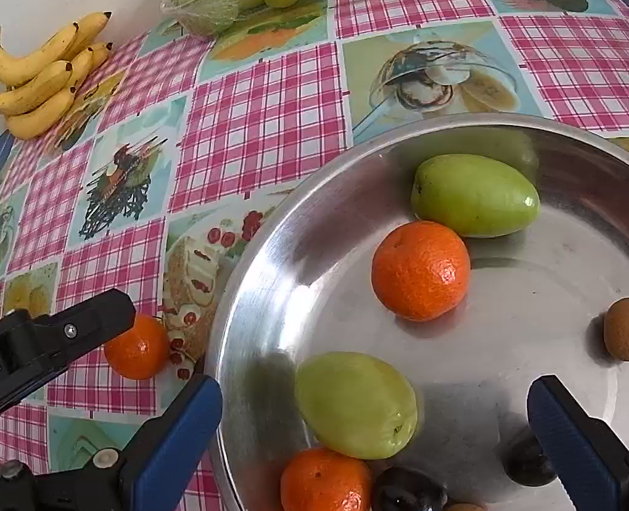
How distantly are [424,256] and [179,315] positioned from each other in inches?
5.60

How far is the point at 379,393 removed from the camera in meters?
0.121

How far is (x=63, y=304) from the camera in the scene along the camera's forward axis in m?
0.250

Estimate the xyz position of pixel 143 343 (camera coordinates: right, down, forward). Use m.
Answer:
(-0.089, 0.043, 0.176)

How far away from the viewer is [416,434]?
14.2cm

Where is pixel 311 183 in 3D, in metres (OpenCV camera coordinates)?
(-0.002, -0.032, 0.168)

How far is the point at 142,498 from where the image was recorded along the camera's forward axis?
6.1cm

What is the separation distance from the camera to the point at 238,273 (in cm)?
16.3

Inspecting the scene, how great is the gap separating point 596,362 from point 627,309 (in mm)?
29

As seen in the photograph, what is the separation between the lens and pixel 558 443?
0.074 m

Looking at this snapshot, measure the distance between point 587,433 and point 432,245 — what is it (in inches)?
3.47

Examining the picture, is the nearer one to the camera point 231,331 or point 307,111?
point 231,331

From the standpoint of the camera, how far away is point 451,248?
0.136 m

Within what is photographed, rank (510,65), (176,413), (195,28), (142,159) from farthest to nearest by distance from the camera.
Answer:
(195,28) → (142,159) → (510,65) → (176,413)

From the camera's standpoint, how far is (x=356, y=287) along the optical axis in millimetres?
176

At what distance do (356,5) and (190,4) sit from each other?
0.491 feet

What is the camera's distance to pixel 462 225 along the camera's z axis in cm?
14.7

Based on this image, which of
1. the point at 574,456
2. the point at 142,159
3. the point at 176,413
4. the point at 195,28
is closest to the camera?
the point at 574,456

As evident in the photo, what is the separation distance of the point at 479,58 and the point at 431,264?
169 mm

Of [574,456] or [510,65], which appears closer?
[574,456]

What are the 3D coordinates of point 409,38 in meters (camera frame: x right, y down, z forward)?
(0.063, -0.158, 0.236)

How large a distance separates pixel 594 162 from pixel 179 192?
245 mm

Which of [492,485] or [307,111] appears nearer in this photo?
[492,485]
